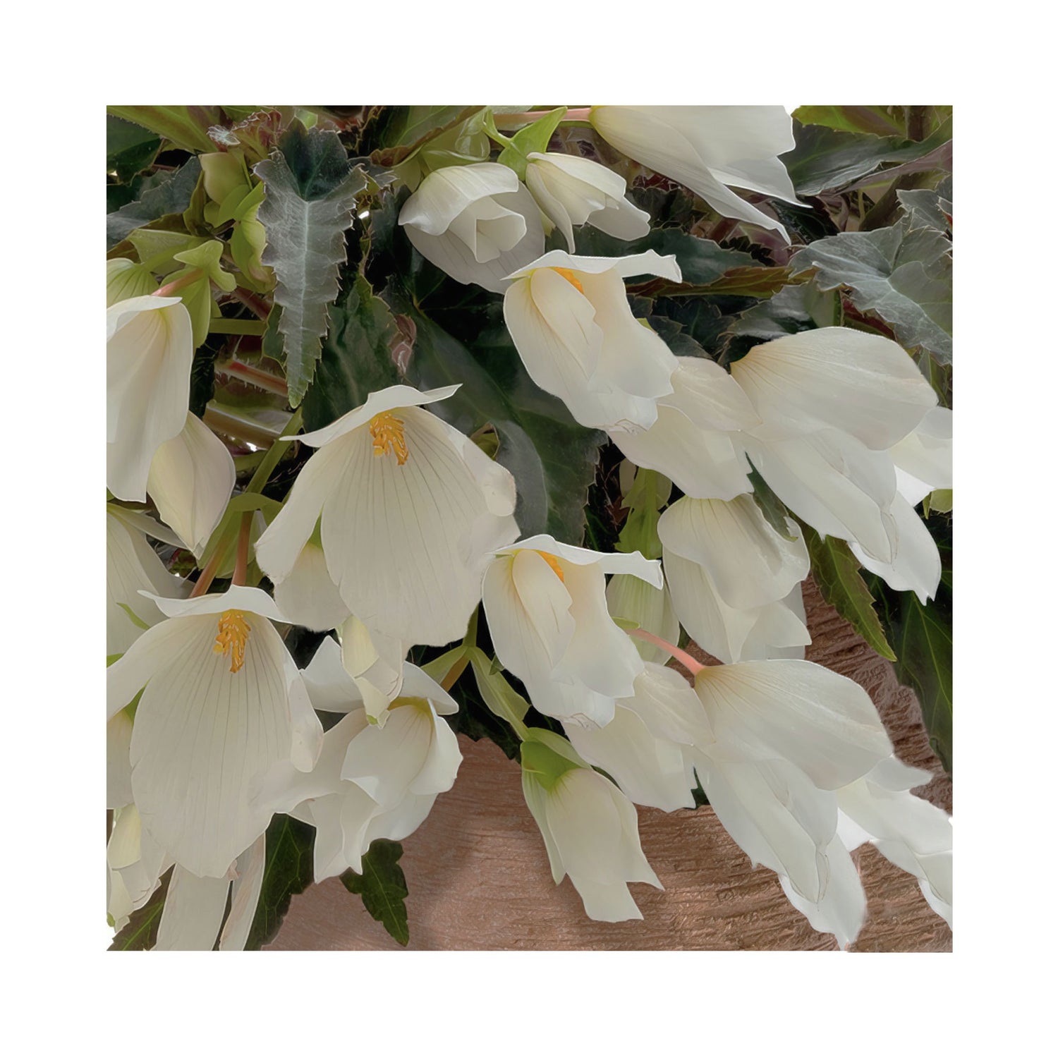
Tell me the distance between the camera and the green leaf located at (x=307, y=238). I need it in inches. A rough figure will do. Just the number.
11
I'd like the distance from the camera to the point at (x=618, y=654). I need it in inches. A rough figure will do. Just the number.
12
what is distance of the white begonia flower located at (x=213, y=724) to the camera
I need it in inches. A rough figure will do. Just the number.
12
